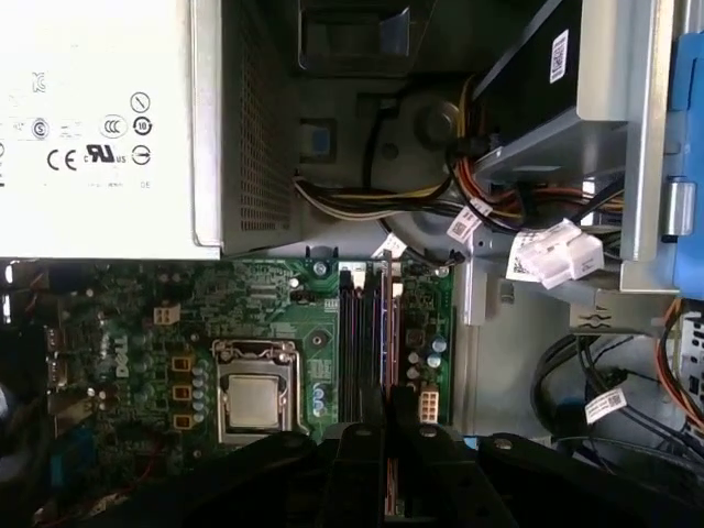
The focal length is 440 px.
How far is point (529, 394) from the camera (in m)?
0.28
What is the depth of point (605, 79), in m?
0.11
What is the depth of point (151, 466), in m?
0.27
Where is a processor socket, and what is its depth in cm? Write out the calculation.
Position in the image: (260, 378)
Endpoints: (218, 393), (300, 388)
Apparent span = √((300 − 218)² + (393 − 388)²) = 82 px
Physical span ≈ 4.9 cm
Depth = focal length × physical span / apparent span = 440 × 4.9 / 82 = 26.3 cm
